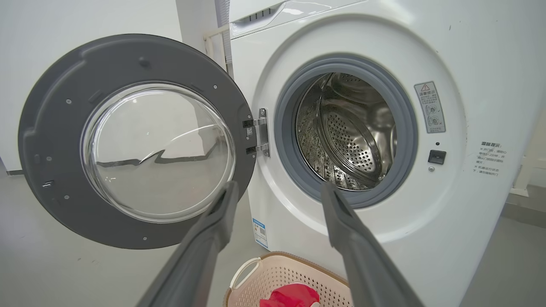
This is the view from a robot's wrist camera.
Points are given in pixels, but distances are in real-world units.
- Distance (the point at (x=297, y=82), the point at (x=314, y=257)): 18.3 inches
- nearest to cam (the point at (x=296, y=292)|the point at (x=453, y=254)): The point at (x=453, y=254)
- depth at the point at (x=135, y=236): 17.2 inches
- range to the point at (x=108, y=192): 14.8 inches
